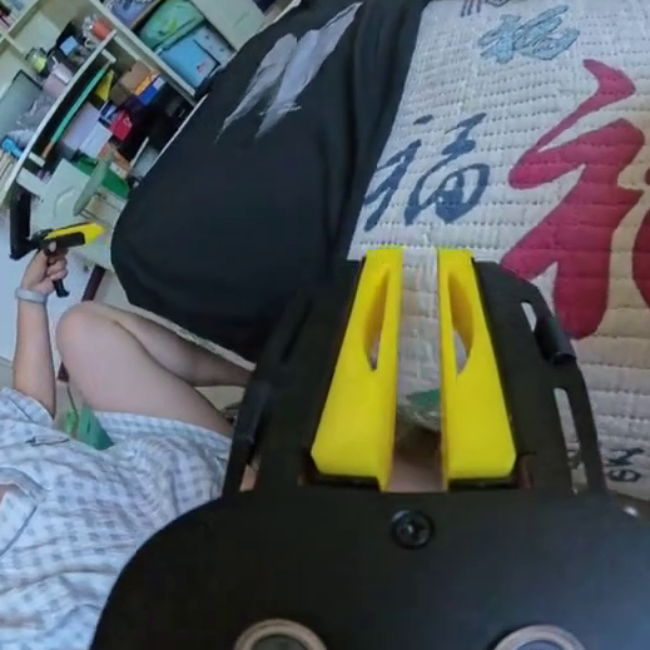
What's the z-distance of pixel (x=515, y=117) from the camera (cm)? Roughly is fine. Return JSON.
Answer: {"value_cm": 17}
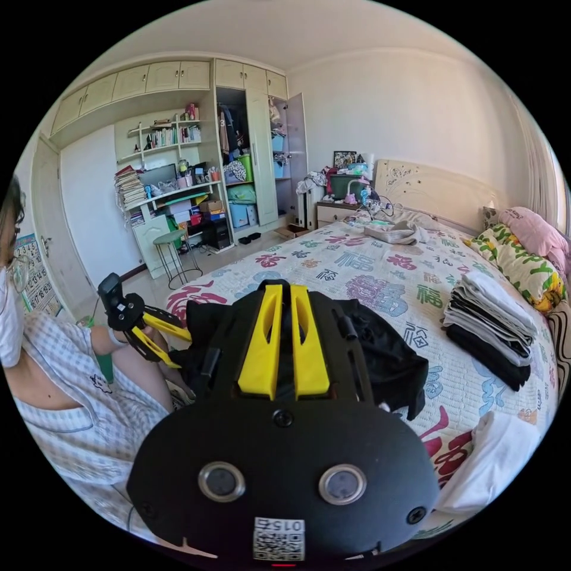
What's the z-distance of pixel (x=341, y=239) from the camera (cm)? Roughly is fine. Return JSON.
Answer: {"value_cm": 84}
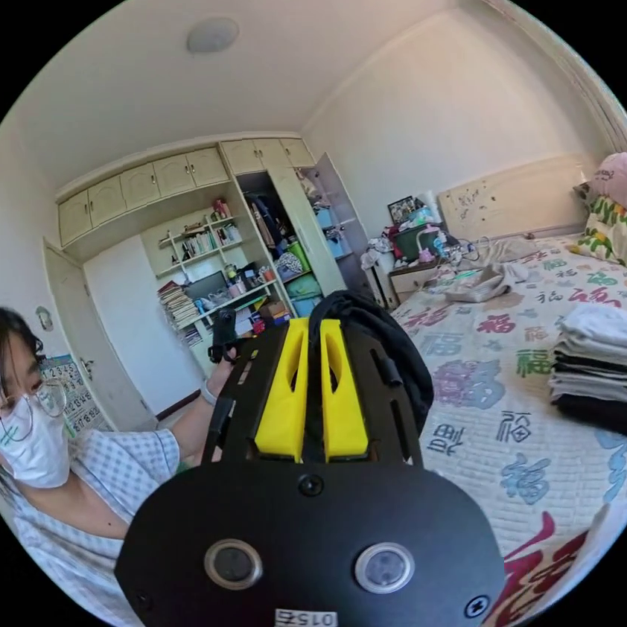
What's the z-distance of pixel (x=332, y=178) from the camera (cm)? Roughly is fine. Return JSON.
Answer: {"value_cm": 256}
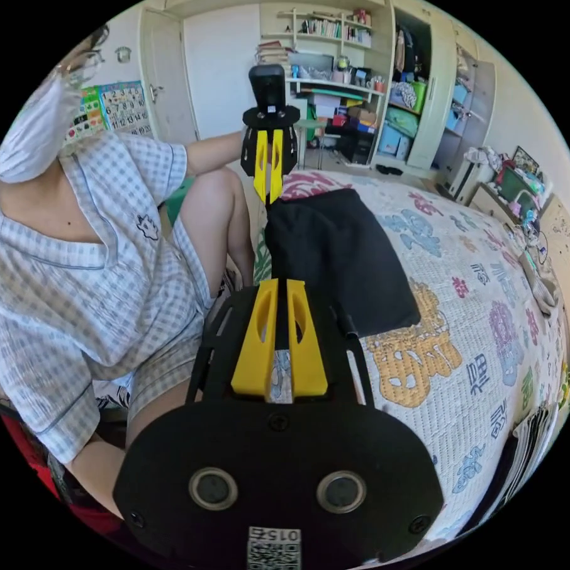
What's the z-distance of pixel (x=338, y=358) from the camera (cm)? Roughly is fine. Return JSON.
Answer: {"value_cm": 7}
